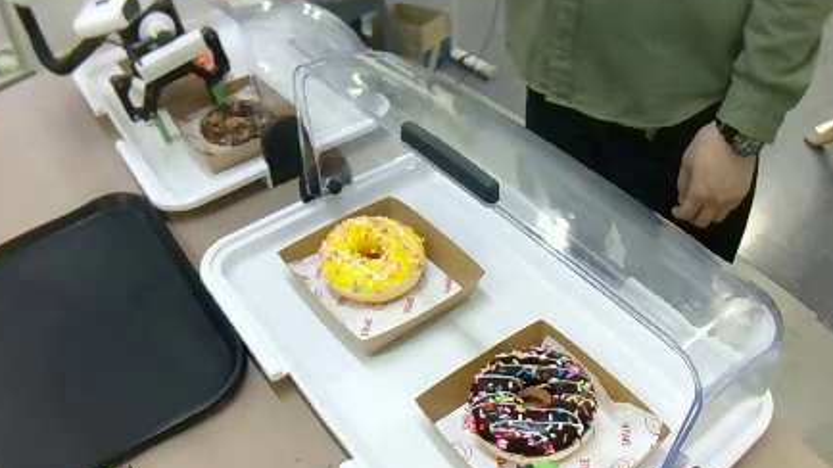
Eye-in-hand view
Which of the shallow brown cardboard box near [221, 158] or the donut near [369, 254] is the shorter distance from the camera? donut
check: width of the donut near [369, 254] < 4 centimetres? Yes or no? No
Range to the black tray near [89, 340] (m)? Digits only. 0.616
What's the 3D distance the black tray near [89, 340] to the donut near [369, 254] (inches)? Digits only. 10.9
